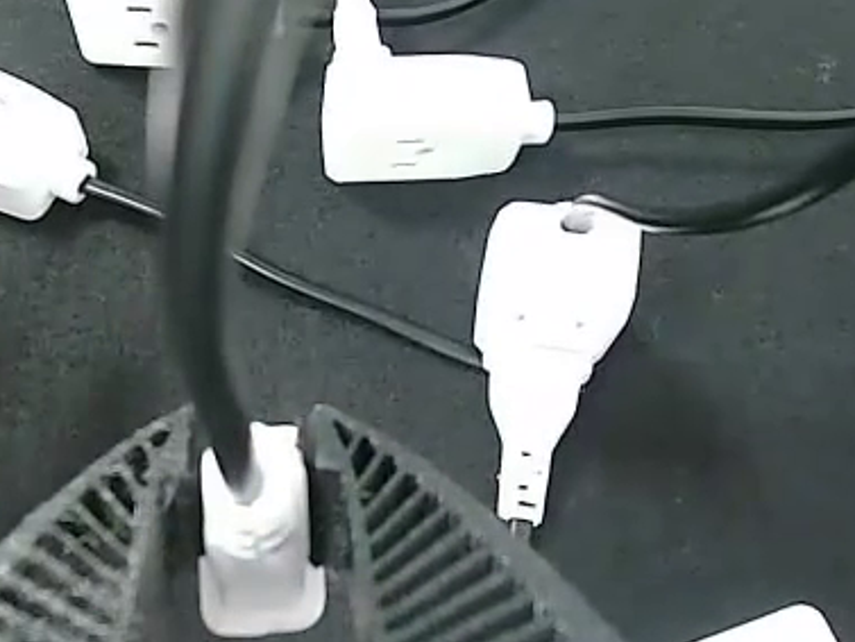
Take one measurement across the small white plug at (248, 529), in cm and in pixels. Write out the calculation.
Real size ≈ 1.3 cm
Edge pixels: (202, 529), (309, 529)
Size in pixels = 309 − 202 = 107 px
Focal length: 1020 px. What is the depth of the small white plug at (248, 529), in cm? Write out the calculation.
Depth = focal length × real size ÷ size in pixels = 1020 × 1.3 ÷ 107 = 12.4 cm
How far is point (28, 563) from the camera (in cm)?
10.2
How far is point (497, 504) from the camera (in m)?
0.219
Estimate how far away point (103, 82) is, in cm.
26.6
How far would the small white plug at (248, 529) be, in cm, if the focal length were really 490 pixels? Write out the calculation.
Depth = focal length × real size ÷ size in pixels = 490 × 1.3 ÷ 107 = 6.0 cm
